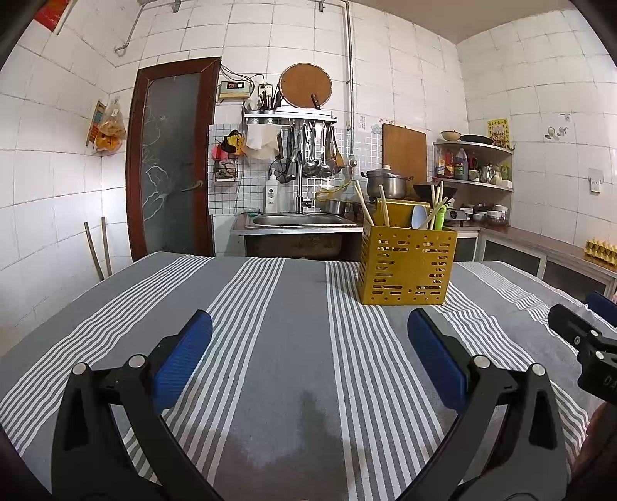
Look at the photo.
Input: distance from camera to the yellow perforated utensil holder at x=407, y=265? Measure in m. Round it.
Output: 0.35 metres.
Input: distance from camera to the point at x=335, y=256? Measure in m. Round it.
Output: 1.19 metres.
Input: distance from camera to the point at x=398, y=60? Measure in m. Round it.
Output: 1.47 metres.
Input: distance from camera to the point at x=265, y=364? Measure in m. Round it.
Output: 0.23 metres.
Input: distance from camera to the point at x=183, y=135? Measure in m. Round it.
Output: 1.30 metres.
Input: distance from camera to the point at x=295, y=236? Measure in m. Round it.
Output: 1.08 metres.
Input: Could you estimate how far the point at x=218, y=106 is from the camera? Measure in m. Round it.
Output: 1.29 metres.
